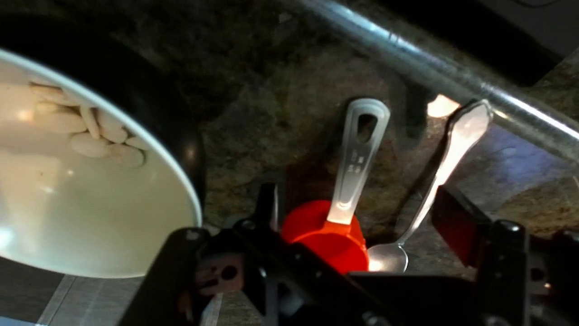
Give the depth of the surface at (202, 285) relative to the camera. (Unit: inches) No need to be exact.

The depth is 4in.

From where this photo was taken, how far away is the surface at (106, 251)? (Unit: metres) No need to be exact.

Roughly 0.15m.

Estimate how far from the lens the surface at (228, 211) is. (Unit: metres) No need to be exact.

I'd estimate 0.22m.

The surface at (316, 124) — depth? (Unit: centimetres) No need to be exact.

It's 17cm away.

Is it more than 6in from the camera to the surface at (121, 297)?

Yes

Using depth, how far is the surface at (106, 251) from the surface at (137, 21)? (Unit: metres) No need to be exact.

Somewhere around 0.10m.

